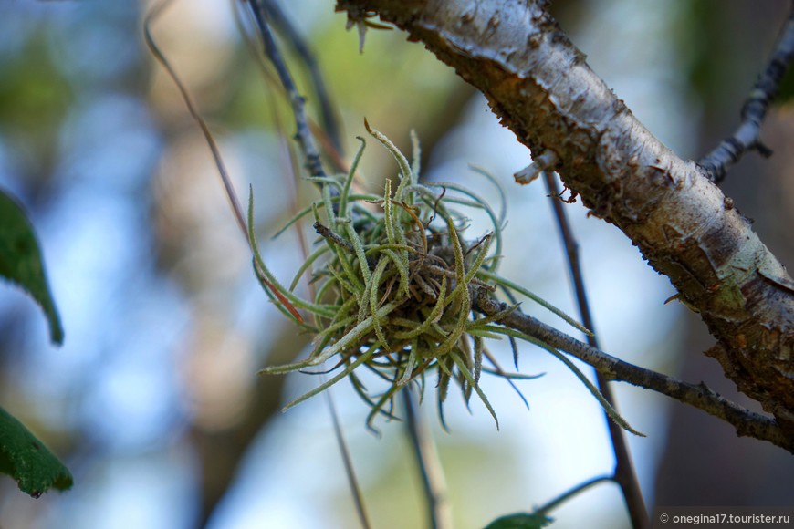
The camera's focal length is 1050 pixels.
[request] Where along the depth axis is the rosette of leaves at (402,289), counting from the camera? Tell me briefly.
[reply] Maybe 26.3 cm.
[request] Give me the depth of the small twig at (571,494). Tell me briefly.
[reply] Looks like 33.1 cm.
[request] What distance is point (611,119) from the camera at? Tell me briefly.
[reply] Roughly 24.8 cm.
[request] I want to know how far point (24,253) is from the camera. Tell me briefly.
[reply] It's 35.1 cm away.
[request] How much distance separates the camera from point (744,278)? Tell me briefly.
[reply] Maybe 25.9 cm.
[request] Check: point (440,4) nearer than 30 cm to camera?
[reply] yes
[request] Tell me how far it is between the small twig at (571,494) and the rosette of leaves at (402,289). Tell me briefly.
[reply] Straight line: 10.9 cm.
